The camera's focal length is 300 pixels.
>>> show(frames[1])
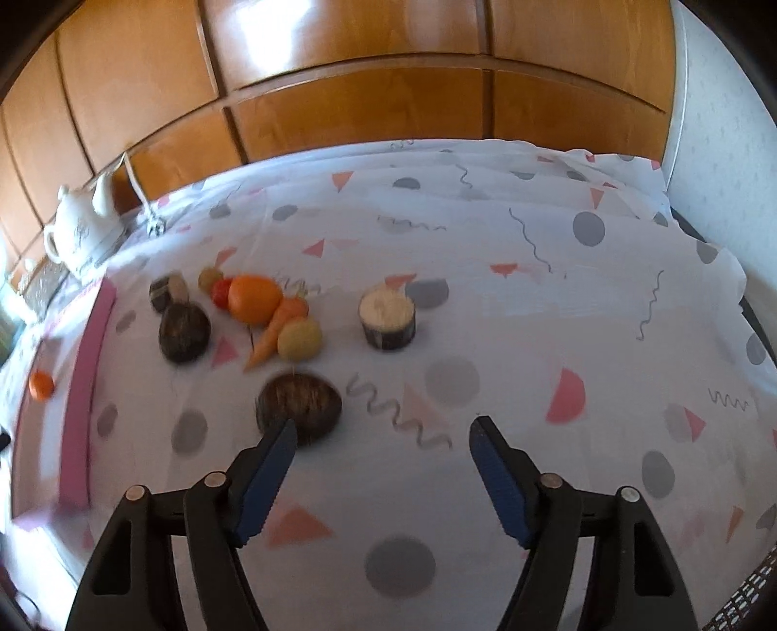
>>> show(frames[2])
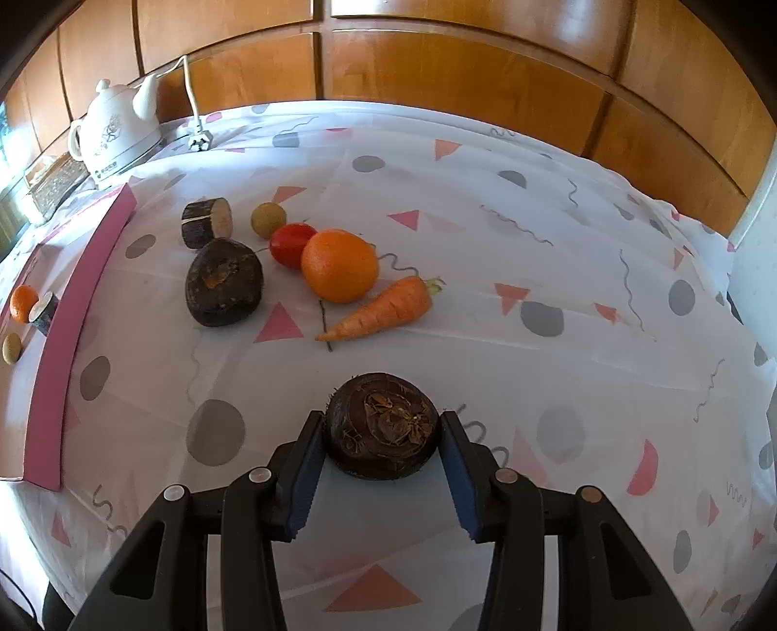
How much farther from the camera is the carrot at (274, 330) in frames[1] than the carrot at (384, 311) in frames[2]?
4.3 cm
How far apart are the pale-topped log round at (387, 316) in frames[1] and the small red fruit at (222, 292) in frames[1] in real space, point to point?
About 13.7 cm
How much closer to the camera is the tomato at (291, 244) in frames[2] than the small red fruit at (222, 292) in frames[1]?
4.9 cm
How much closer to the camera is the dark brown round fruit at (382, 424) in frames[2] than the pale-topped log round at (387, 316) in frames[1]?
6.7 cm
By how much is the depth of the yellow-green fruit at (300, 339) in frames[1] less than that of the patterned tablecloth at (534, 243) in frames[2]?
3.1 cm
